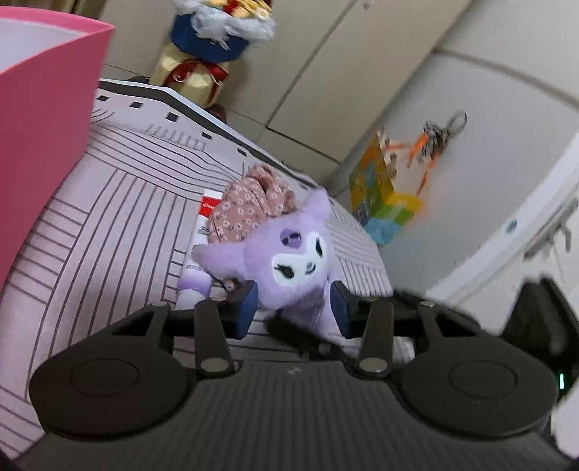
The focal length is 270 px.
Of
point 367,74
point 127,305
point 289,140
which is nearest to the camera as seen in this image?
point 127,305

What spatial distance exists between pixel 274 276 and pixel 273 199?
68 mm

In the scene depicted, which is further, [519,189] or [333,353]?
[519,189]

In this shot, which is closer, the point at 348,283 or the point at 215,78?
the point at 348,283

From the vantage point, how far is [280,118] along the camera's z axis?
897 mm

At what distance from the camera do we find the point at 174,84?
0.546 meters

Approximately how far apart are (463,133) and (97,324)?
0.822 meters

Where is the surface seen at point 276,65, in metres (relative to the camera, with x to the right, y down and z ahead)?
(-0.049, -0.505, 0.758)

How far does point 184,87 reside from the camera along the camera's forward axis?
562mm

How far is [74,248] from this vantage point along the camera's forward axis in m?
0.134

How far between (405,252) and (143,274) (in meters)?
0.646

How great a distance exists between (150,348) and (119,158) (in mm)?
210

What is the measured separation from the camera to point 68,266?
12.4 cm

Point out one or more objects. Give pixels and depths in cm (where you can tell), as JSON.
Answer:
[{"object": "floral cloth", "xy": [250, 208], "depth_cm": 19.3}, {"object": "tube", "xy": [195, 279], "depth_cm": 16.1}, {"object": "pink box", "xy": [47, 120]}, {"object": "purple plush", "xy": [290, 261], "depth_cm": 17.0}]

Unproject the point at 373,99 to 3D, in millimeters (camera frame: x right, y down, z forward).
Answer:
(301, -457, 891)

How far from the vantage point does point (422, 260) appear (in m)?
0.610

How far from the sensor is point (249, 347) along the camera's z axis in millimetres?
168

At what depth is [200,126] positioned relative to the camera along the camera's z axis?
0.340 meters
